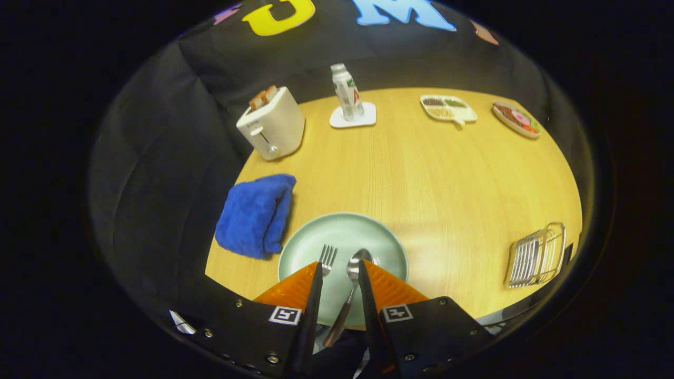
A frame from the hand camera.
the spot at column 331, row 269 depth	0.24 m.
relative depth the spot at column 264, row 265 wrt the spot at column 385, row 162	-0.06 m.
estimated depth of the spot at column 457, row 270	0.19 m.
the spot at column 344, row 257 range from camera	0.25 m.
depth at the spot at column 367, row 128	0.43 m.
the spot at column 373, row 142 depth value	0.39 m.
